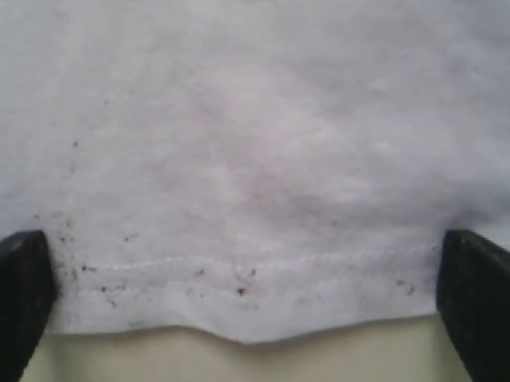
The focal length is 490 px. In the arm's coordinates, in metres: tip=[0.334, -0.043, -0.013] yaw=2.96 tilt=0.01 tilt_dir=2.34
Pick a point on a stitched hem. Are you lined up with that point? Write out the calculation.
Stitched hem: pixel (243, 278)
Where the gripper would land: (247, 260)
Error right in the image: about -0.001 m
Error up in the image: about -0.005 m
Image right, in the arm's axes = (cos(yaw), sin(yaw)) = (cos(2.96), sin(2.96)) = (-0.984, 0.181)
Image up, in the arm's axes = (-sin(yaw), cos(yaw)) = (-0.181, -0.984)
Move = error right * image right + error up * image up = -0.001 * (-0.984, 0.181) + (-0.005) * (-0.181, -0.984) = (0.002, 0.005) m
New position = tip + move = (0.334, -0.043) + (0.002, 0.005) = (0.336, -0.038) m
Length of the move = sqrt(0.002^2 + 0.005^2) = 0.005 m
Lined up (within 0.02 m)? 0.005 < 0.02, so yes
